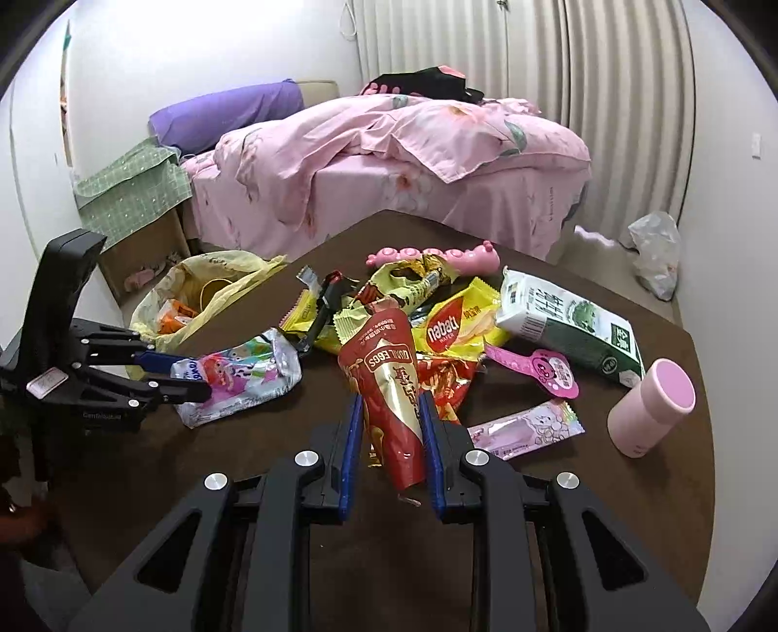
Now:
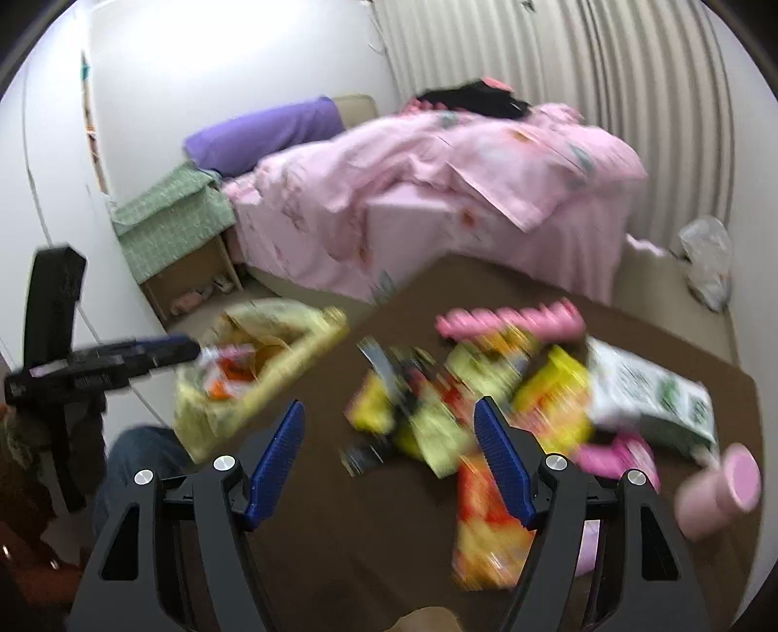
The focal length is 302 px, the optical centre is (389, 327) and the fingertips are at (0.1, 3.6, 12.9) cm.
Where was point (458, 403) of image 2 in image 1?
[373, 303]
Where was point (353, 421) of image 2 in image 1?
[285, 327]
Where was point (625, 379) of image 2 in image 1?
[537, 297]
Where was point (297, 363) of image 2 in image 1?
[238, 288]
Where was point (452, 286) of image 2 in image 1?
[384, 233]
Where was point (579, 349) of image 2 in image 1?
[496, 280]
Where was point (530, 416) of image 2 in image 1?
[443, 323]
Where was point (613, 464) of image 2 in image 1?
[527, 364]
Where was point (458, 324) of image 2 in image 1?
[382, 254]
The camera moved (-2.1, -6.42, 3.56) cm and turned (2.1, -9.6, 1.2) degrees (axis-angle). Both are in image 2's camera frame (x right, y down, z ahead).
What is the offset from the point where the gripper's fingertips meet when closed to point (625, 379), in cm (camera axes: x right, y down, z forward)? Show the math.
In image 1: (537, 297)
Lens distortion: too large to triangulate
Estimated depth ≈ 18.1 cm
Right of the camera ≈ 18.7 cm
Down from the camera ≈ 4.2 cm
Offset = (right, down, depth) - fingertips = (18.7, 4.2, 18.1) - (0.1, 3.6, 12.9) = (18.6, 0.6, 5.2) cm
Would closing now pinch that exact spot? no
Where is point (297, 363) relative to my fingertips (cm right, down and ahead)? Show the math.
In image 1: (238, 288)
Lens distortion: too large to triangulate
Estimated depth ≈ 28.7 cm
Right of the camera ≈ -9.1 cm
Down from the camera ≈ 3.6 cm
Offset = (right, down, depth) - fingertips = (-9.1, 3.6, 28.7) - (0.1, 3.6, 12.9) = (-9.2, 0.0, 15.8) cm
Would closing now pinch that exact spot? no
